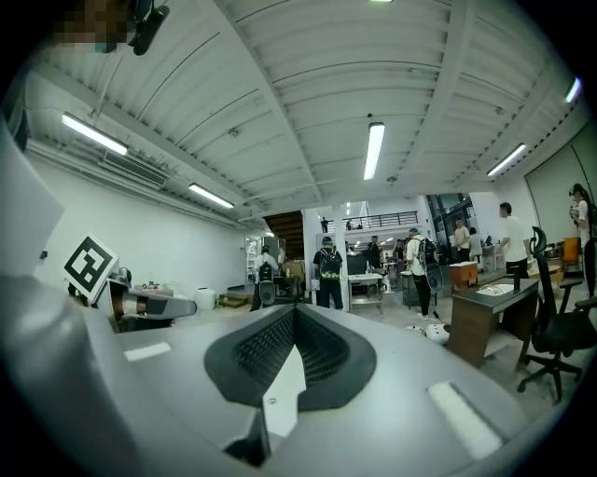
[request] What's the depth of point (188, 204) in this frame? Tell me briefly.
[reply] Depth: 3.00 m.
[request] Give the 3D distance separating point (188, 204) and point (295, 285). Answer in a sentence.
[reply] I'd say 3.36 m.
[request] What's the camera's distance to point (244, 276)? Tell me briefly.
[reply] Close to 5.29 m.
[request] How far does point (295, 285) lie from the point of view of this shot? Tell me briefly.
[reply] Close to 3.34 m.
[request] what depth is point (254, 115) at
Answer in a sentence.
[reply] Its depth is about 1.37 m.
